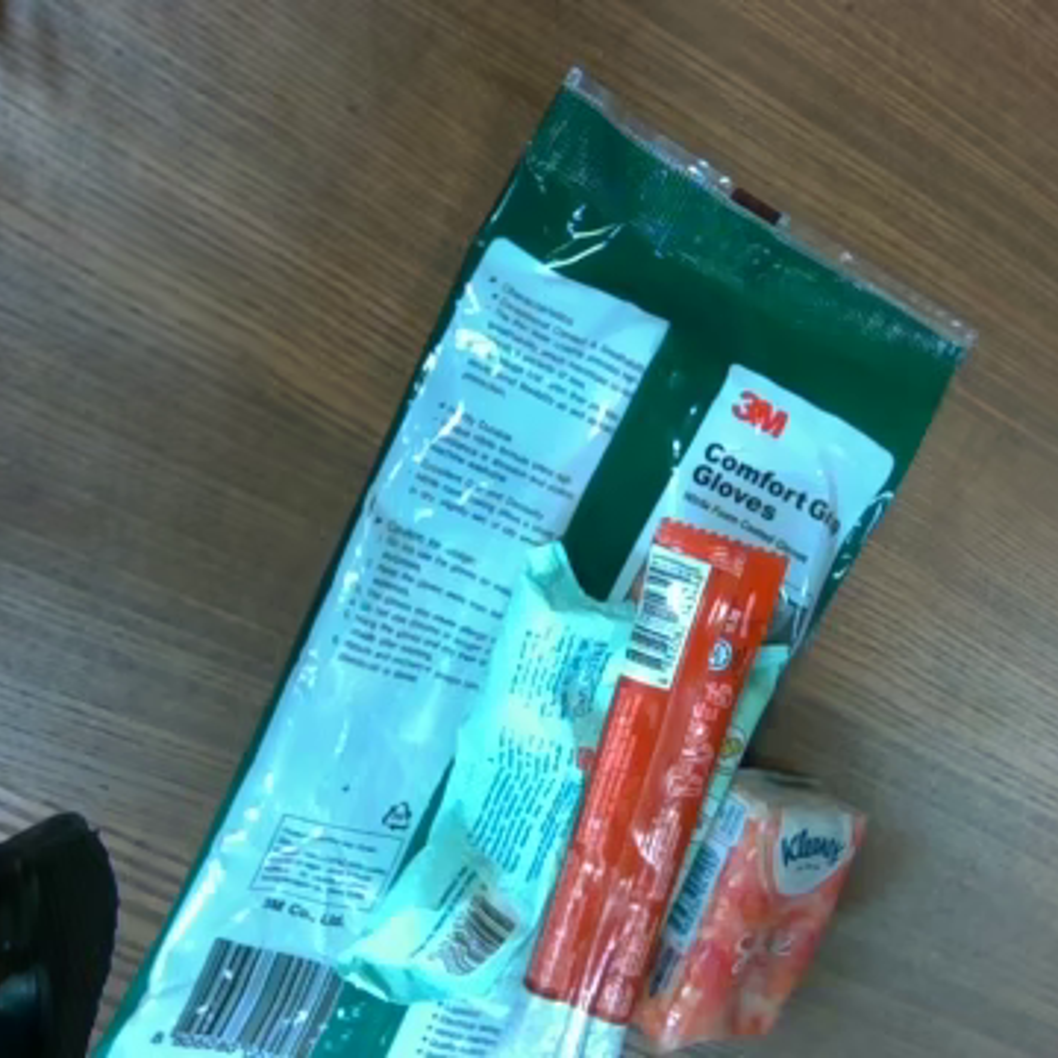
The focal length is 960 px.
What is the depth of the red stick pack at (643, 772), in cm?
23.1
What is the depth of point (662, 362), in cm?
25.4
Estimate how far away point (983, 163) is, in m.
0.289
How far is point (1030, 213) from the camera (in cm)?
29.5
